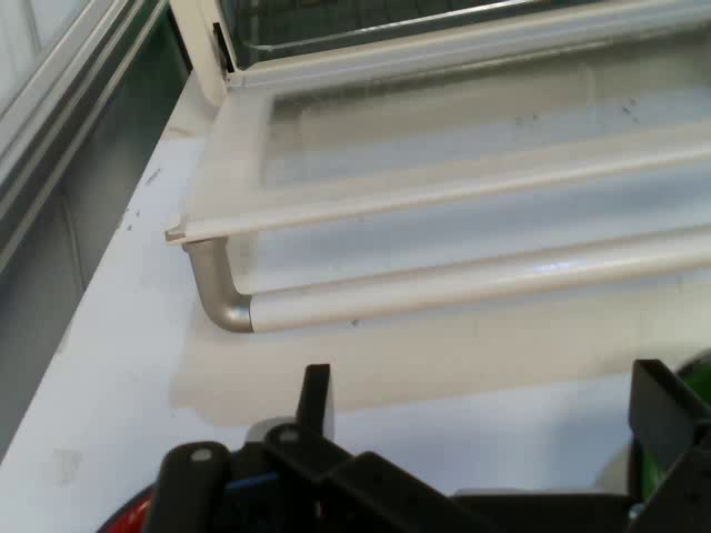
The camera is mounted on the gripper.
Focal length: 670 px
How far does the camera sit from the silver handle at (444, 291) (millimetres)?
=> 307 millimetres
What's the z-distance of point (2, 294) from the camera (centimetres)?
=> 63 centimetres
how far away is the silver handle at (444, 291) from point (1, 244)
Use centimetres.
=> 42 centimetres
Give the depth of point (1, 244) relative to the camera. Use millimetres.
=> 556 millimetres
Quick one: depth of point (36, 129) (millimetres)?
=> 609 millimetres
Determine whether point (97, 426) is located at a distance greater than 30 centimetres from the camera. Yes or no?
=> yes
